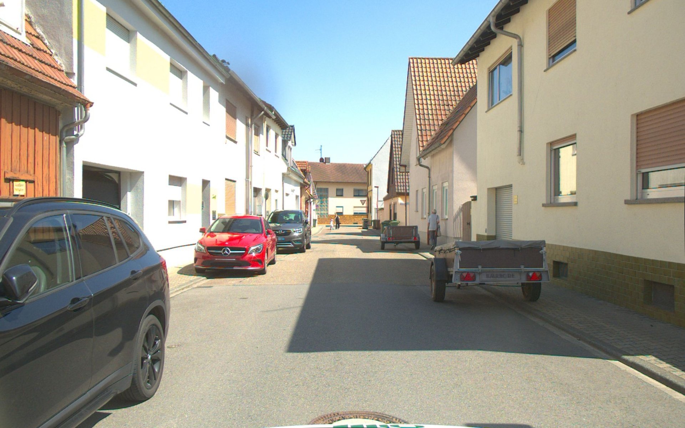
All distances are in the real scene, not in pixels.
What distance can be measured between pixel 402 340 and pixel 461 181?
1612cm

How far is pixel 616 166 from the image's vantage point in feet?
31.1

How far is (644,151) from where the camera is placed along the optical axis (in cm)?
876

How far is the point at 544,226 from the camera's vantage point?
1275 centimetres

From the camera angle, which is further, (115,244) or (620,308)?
(620,308)

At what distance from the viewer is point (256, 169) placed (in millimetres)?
27657

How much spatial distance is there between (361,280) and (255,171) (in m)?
15.7

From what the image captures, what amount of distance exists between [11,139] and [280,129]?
1077 inches

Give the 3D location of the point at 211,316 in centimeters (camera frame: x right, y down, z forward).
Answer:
(-207, 153, 869)

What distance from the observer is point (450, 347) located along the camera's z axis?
661cm

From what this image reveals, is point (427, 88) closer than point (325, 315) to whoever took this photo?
No

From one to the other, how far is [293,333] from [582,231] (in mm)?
6231

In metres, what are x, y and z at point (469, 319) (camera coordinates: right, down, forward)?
(1.78, 1.52, 8.45)

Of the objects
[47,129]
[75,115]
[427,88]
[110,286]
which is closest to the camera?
[110,286]

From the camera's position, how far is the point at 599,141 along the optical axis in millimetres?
10097

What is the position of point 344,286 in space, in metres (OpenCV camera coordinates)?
(-0.08, 1.49, 11.74)

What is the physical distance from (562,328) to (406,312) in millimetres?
2255

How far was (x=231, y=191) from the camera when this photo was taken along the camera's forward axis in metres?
22.7

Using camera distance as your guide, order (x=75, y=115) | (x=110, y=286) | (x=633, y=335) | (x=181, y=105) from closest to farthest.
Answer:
(x=110, y=286) < (x=633, y=335) < (x=75, y=115) < (x=181, y=105)

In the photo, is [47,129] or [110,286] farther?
[47,129]

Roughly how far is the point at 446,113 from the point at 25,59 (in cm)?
2264

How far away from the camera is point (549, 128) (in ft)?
40.7

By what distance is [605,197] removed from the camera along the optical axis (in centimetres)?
987
